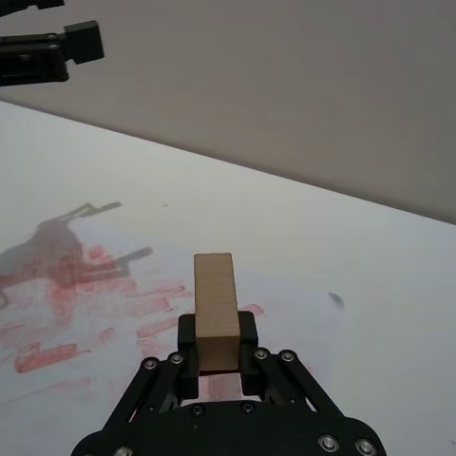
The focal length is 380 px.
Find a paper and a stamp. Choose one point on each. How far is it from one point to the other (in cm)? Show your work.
Paper: at (46, 332), depth ≈ 29.2 cm
Stamp: at (217, 305), depth ≈ 16.3 cm
Difference in the image plane ≈ 13.9 cm
Depth difference = 29.2 - 16.3 = 12.9 cm
Straight-line distance = √(difference in the image plane² + depth difference²) = √(13.9² + 12.9²) = 19.0 cm
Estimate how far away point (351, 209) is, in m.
0.39
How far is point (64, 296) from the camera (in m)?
0.32
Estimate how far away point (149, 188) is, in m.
0.43
